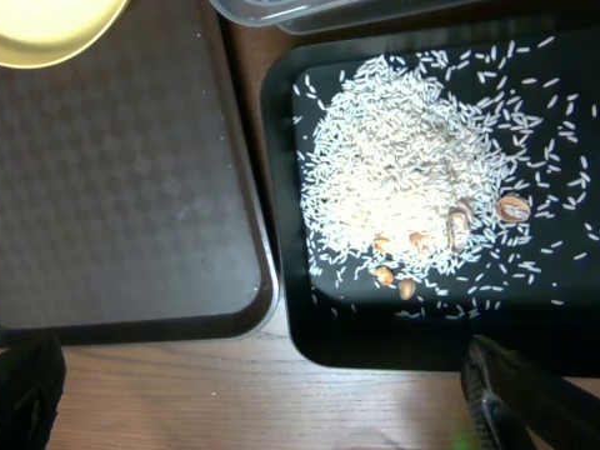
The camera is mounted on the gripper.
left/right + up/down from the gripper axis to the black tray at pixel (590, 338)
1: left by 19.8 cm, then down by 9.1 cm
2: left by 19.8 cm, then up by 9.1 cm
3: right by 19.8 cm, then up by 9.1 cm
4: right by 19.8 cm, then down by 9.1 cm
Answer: 4
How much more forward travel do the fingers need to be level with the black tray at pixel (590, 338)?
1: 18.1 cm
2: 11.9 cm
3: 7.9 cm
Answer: 2
